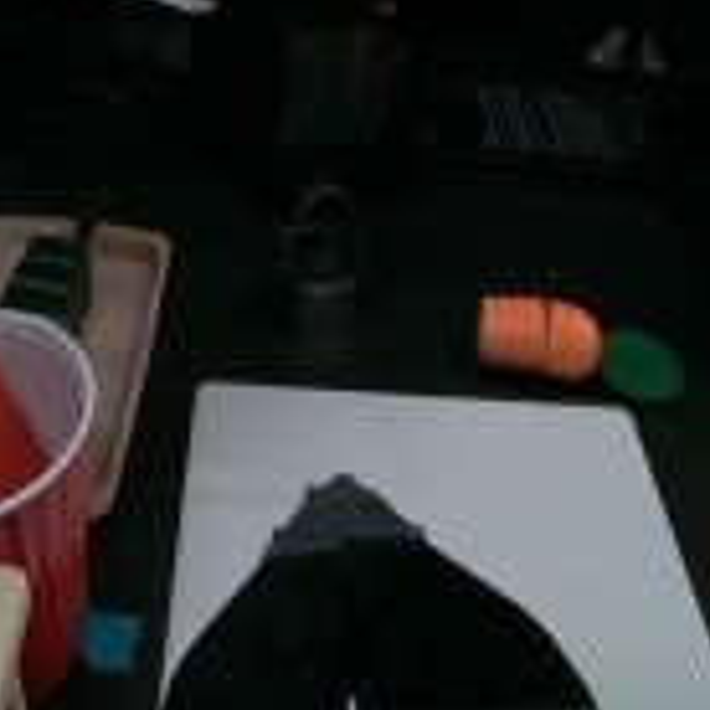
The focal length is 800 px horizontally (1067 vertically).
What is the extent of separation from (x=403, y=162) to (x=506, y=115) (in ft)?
0.52

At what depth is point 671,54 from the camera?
79.3cm

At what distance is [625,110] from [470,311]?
0.33 meters

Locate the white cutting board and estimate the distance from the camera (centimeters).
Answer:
(635, 614), 39.5 centimeters

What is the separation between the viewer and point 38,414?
351 mm

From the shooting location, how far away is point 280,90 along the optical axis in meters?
0.61

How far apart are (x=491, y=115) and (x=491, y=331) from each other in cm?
30.1

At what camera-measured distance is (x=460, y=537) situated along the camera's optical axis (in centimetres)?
41.5

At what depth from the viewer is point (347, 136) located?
24.11 inches

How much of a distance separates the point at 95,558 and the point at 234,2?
1.668 ft

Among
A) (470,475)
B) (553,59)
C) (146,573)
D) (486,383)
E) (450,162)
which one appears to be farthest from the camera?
(553,59)

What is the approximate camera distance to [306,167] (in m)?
0.60

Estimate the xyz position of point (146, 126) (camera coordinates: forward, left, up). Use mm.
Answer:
(651, 172, 141)

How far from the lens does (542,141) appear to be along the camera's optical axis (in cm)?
72.1

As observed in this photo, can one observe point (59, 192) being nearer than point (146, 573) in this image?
No

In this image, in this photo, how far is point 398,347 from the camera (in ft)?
1.68

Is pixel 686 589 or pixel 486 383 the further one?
pixel 486 383

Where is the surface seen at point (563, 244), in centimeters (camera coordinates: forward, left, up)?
(60.7, -15.6, 6.2)
